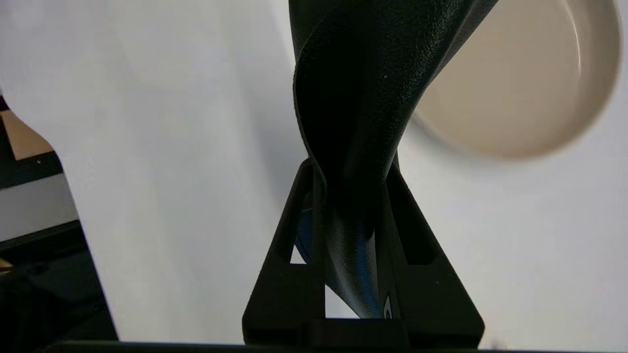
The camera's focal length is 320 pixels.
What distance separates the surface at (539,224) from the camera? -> 330 mm
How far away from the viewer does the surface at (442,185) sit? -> 318 mm
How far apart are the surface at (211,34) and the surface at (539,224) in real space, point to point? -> 382 mm
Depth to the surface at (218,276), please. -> 268 mm
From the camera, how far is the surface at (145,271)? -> 260 mm
